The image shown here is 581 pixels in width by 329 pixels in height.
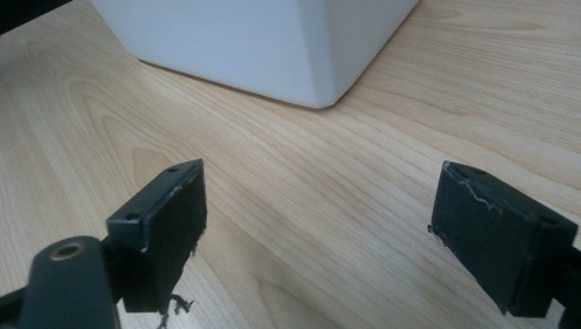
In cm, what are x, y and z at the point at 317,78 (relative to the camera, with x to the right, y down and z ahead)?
(1.4, -4.5, 15.6)

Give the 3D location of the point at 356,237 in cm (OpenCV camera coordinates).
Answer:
(2.8, 3.1, 12.5)

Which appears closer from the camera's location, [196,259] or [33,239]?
[196,259]

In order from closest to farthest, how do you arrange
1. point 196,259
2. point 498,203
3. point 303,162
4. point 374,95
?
point 498,203 < point 196,259 < point 303,162 < point 374,95

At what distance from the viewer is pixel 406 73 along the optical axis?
18.4cm

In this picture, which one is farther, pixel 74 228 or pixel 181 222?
pixel 74 228

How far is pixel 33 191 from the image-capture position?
0.615ft

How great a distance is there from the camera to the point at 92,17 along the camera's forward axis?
383mm

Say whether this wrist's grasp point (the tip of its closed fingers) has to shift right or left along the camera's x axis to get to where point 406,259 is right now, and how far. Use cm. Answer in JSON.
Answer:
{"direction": "right", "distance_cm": 3.6}

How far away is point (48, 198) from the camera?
181mm

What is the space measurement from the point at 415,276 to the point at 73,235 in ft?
0.556

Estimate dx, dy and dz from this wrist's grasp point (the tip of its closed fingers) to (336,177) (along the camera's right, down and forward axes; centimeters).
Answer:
(1.4, 0.0, 3.4)

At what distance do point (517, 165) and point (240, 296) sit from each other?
5.18 inches

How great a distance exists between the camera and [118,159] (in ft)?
0.622

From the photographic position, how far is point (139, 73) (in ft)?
0.844

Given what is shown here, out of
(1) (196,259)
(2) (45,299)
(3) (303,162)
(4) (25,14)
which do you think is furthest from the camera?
(4) (25,14)

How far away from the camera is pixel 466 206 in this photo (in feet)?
0.258

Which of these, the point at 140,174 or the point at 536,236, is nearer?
the point at 536,236

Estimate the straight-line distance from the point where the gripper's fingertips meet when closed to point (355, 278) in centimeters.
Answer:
4.1

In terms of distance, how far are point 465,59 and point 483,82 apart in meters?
0.024

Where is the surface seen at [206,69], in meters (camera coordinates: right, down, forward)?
(-0.058, -0.066, 0.205)

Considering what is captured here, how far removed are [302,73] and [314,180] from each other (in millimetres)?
56

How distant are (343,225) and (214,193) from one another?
2.70 inches

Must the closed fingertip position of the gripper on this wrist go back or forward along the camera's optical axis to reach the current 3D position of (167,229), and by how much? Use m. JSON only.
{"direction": "back", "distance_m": 0.041}

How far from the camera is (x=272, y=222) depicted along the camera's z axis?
0.138 metres

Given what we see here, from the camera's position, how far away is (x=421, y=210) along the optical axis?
0.126 m

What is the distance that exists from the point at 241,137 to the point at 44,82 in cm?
24.4
